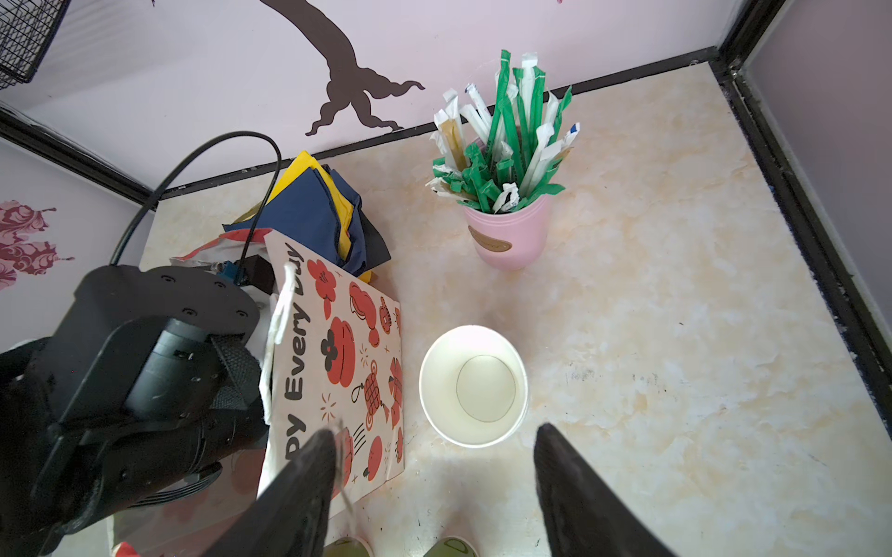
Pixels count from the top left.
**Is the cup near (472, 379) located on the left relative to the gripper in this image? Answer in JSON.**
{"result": false}

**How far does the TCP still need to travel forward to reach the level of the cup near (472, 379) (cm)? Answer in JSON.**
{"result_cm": 18.4}

